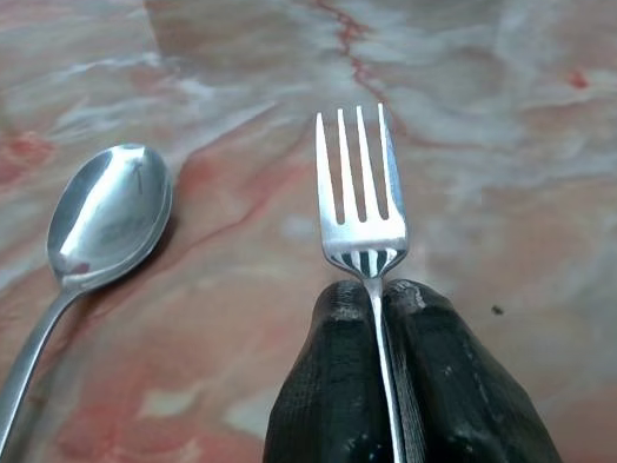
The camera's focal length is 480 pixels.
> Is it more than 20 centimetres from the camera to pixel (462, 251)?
no
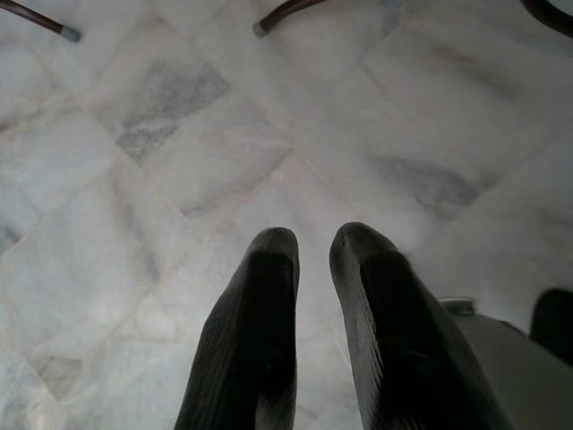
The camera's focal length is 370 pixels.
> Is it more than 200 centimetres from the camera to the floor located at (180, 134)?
no
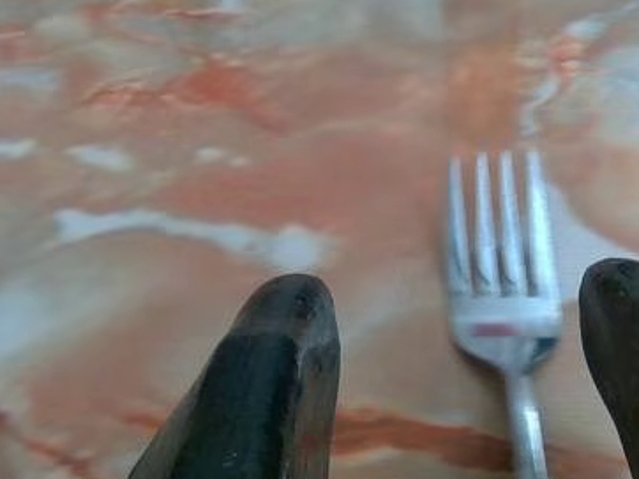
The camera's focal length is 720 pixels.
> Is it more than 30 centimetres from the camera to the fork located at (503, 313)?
no
